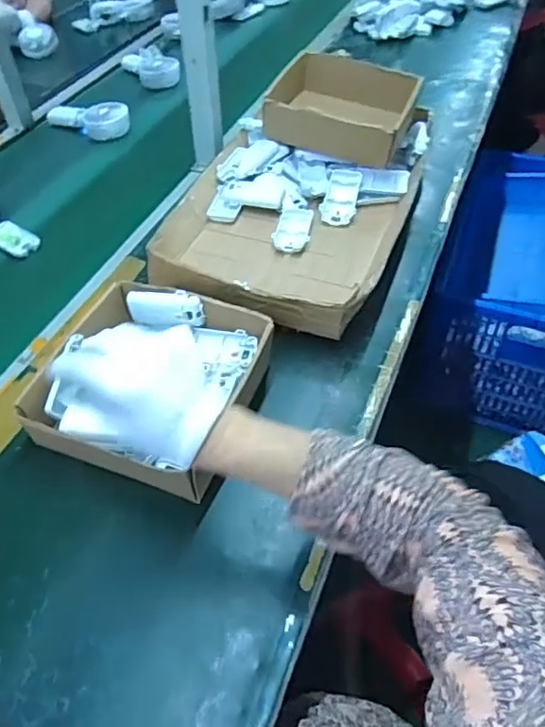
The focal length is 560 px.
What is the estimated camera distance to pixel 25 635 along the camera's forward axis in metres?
0.478

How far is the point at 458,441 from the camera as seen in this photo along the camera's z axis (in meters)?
1.409

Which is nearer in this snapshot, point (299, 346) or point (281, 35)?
point (299, 346)

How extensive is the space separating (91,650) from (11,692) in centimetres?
6.6

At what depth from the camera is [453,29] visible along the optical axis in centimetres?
132.1

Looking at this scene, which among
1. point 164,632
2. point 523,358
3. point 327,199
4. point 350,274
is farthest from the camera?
point 523,358

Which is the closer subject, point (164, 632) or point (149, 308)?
point (164, 632)

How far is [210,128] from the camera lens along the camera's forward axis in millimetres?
889

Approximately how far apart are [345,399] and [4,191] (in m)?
0.675

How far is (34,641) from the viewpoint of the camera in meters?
0.476

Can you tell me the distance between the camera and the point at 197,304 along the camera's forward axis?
2.103 feet

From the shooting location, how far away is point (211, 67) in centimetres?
82.7

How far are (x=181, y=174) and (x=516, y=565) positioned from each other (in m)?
0.815

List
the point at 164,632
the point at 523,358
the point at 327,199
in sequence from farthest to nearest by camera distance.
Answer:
1. the point at 523,358
2. the point at 327,199
3. the point at 164,632

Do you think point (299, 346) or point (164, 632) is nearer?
point (164, 632)

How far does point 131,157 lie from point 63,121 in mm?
207

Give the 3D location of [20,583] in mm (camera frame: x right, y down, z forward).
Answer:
(-230, 200, 506)

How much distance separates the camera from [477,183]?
59.12 inches

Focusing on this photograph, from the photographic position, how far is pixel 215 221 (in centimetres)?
82.4

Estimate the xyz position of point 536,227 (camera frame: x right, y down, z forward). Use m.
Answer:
(0.675, -0.351, 1.449)

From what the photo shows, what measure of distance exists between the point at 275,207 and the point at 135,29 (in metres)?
0.915

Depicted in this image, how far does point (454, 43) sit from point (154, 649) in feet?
4.686

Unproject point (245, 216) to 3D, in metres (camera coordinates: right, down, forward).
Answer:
(-0.042, -0.225, 0.835)
